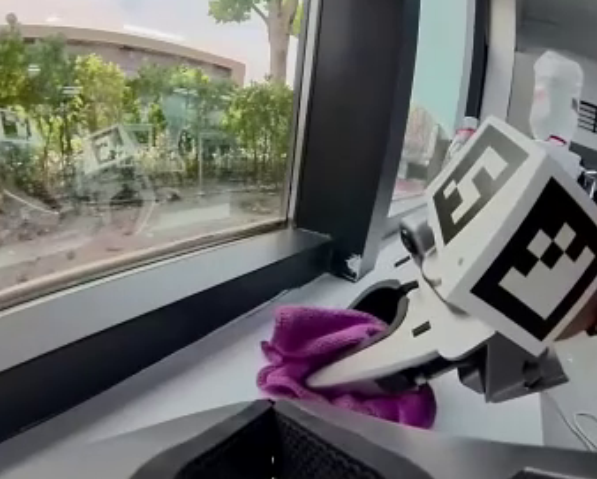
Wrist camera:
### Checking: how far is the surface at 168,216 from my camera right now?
roughly 25.6 cm

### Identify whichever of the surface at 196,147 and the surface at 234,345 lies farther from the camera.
the surface at 196,147

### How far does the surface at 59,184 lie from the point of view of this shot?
roughly 16.4 cm

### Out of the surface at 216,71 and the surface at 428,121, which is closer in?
the surface at 216,71

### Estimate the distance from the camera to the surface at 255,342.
roughly 22.1 cm

